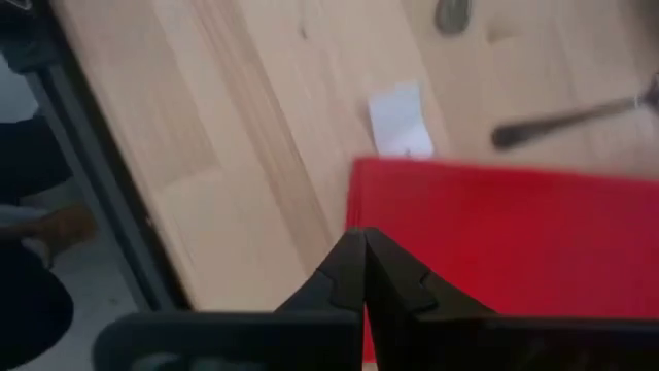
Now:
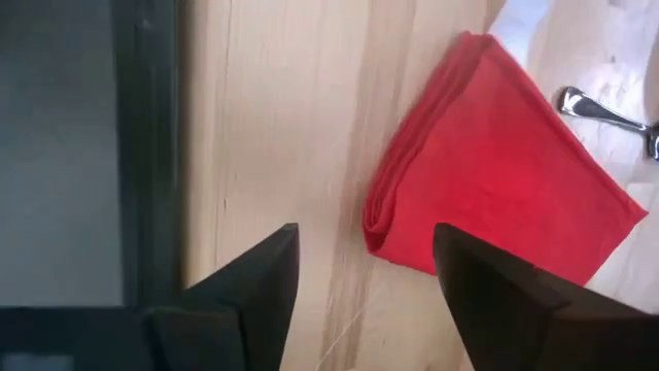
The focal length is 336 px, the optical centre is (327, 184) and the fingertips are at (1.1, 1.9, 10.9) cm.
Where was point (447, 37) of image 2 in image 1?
[342, 162]
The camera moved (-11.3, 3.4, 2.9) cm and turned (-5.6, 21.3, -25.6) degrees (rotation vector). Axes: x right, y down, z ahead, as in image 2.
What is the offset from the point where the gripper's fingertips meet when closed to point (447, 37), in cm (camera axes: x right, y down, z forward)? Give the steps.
Same point in image 1: (342, 162)
Lens distortion: small
Without the rotation = (342, 162) rotated by (5.6, -21.3, 25.6) degrees = (233, 108)
Parallax in x = 233 - 447 = -214 px
Pixels from centre = 233 - 327 = -94 px
Depth = (focal length * move right - pixels from centre * move ahead) / parallax = (336 * (-11.3) - (-94) * 2.9) / (-214) = (-3796.8 - (-272.6)) / (-214) = -3524.2 / (-214) = 16.5 cm
Right of the camera = (x - centre x) * depth / focal length = (447 - 327) * 16.5 / 336 = 5.9 cm
Down from the camera = (y - centre y) * depth / focal length = (37 - 184) * 16.5 / 336 = -7.2 cm
Offset = (right, down, depth) - fingertips = (5.9, -7.2, 16.5) - (1.1, 1.9, 10.9) = (4.8, -9.1, 5.6) cm
Would the fingertips close on that exact spot? no
